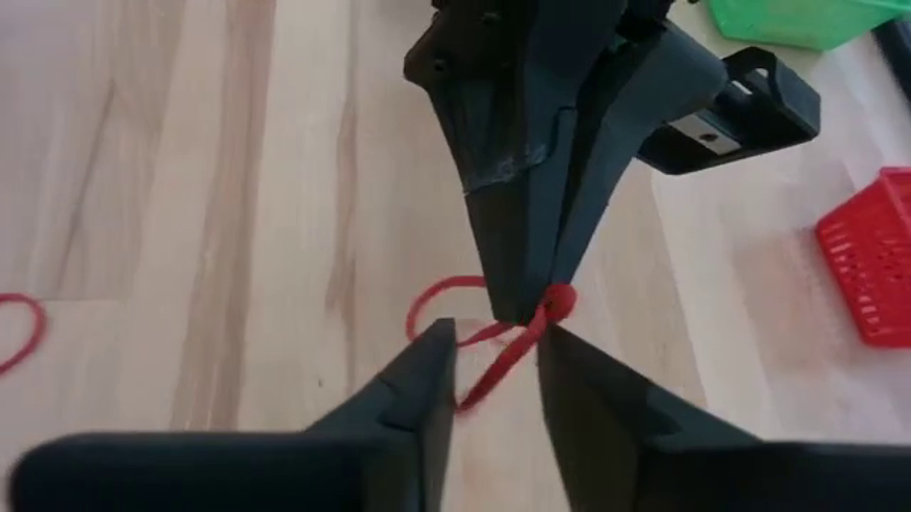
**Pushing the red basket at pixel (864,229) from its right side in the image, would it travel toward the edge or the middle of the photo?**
the middle

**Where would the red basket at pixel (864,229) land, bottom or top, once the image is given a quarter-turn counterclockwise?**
top

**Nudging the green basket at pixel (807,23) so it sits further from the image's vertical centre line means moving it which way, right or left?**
right

